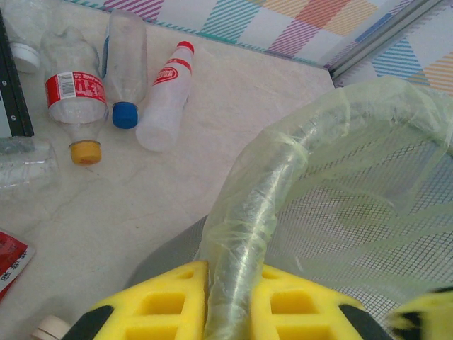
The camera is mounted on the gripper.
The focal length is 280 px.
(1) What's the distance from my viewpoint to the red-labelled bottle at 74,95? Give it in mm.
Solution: 294 mm.
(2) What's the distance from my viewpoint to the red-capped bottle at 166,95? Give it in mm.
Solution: 359 mm.
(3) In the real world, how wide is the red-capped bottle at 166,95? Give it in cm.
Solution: 5.0 cm.
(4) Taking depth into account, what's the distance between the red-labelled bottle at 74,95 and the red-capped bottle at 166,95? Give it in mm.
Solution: 109 mm.
